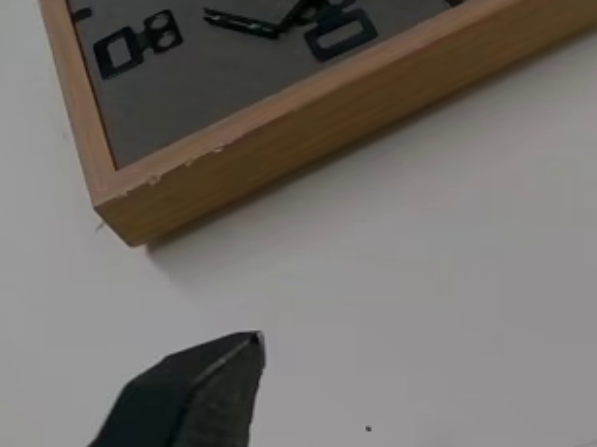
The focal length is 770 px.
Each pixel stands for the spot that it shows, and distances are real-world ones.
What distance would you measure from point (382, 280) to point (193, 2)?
0.379 feet

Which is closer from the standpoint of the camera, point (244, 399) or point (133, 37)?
point (244, 399)

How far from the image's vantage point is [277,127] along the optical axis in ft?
0.695

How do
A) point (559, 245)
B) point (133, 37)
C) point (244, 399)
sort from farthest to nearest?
point (133, 37)
point (559, 245)
point (244, 399)

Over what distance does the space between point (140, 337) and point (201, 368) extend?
137 mm

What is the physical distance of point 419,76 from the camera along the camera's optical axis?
0.702 feet

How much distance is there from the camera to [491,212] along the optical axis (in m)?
0.198

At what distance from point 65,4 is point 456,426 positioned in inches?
7.62

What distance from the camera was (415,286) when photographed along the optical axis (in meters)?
0.193

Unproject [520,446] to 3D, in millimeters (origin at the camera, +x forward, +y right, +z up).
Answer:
(157, 47, -48)

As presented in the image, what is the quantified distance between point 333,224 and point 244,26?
0.067 metres

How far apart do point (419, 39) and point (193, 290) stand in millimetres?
92

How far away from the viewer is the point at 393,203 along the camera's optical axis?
0.211 metres

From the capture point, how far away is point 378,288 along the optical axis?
197mm

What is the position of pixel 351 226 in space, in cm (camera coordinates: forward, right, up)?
(21.2, 1.5, -0.1)

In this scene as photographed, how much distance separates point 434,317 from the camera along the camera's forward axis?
0.608ft

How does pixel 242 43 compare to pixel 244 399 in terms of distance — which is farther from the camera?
pixel 242 43

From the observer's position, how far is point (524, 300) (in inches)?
7.05

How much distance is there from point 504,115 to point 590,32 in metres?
0.038

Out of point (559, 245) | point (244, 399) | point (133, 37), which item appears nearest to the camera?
point (244, 399)

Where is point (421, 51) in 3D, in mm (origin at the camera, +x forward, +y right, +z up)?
(209, 33, 46)

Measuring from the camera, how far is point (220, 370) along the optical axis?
8.5 cm

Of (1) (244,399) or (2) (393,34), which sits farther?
(2) (393,34)
